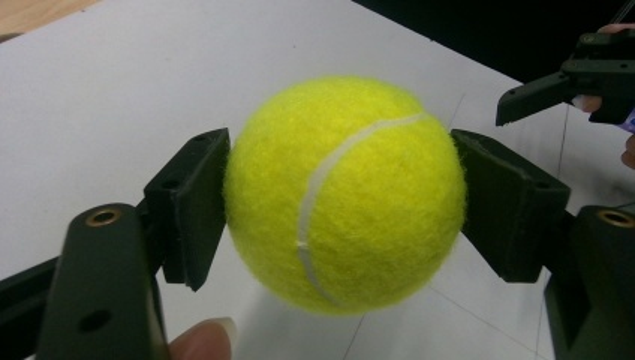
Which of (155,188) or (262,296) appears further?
(262,296)

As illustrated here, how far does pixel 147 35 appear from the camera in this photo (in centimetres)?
25.8

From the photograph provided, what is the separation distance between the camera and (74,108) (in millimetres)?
207

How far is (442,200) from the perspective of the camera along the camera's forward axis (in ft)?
0.273

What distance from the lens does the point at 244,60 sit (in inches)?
10.37

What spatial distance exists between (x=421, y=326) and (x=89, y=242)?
6.45 inches

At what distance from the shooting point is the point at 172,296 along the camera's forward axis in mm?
158

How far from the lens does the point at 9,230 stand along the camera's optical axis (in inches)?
6.34

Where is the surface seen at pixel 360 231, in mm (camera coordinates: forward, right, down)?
(77, 10, 12)

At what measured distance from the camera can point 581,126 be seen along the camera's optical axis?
303mm

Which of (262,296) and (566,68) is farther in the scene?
(566,68)

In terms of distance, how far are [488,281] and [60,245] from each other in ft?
0.782

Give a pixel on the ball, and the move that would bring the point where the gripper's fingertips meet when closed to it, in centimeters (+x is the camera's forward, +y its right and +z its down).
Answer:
(345,192), offset (-3.2, 0.2, 0.8)

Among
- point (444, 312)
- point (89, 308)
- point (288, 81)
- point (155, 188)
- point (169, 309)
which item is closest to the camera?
point (89, 308)

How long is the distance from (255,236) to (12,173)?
0.177 metres

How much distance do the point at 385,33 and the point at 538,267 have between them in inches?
11.77

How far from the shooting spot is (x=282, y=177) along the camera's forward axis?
0.263 ft

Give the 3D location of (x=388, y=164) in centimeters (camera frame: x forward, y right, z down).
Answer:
(7.8, 1.7, -0.4)
